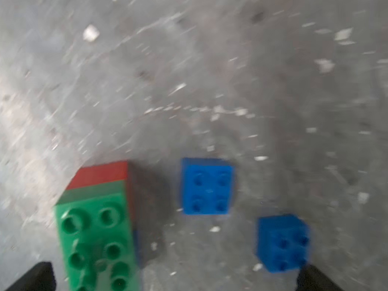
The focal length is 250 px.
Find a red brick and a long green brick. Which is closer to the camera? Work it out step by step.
Red brick: at (102, 174), depth ≈ 14.7 cm
Long green brick: at (100, 256), depth ≈ 11.8 cm
Comparison: 11.8 < 14.7
Closer to the camera: long green brick
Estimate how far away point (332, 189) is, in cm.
20.3
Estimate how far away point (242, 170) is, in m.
0.188
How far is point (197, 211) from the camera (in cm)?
16.2
